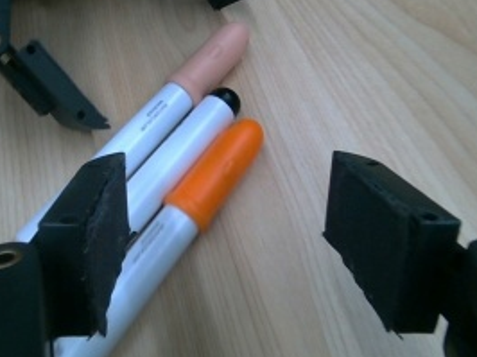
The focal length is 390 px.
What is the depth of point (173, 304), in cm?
13.0
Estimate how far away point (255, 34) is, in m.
0.190
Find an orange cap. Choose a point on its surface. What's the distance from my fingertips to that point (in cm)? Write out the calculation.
Where the fingertips would meet: pixel (225, 182), depth ≈ 11.2 cm
Orange cap: pixel (219, 167), depth ≈ 13.8 cm
Ahead = object depth − fingertip depth = 13.8 − 11.2 = 2.6 cm
Right of the fingertips ≈ 0.0 cm
Down from the fingertips ≈ -0.3 cm
Straight-line distance = √(ahead² + right² + down²) = √(2.6² + 0.0² + (-0.3)²) = 2.6 cm
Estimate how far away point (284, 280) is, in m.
0.134
